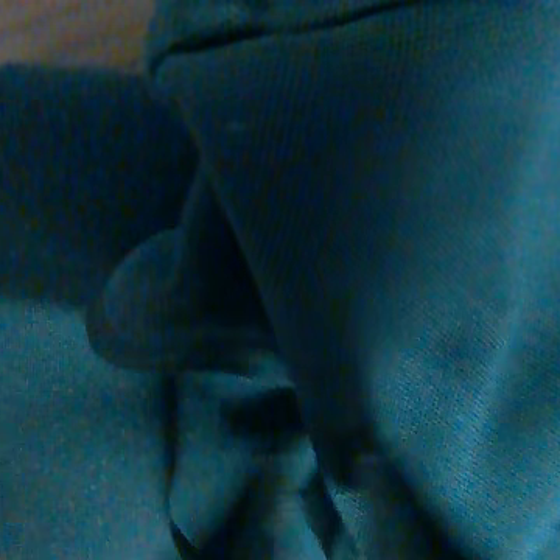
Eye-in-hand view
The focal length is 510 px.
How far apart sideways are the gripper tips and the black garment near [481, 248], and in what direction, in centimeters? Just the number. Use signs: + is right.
4.0

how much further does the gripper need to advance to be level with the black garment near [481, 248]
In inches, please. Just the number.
1.9

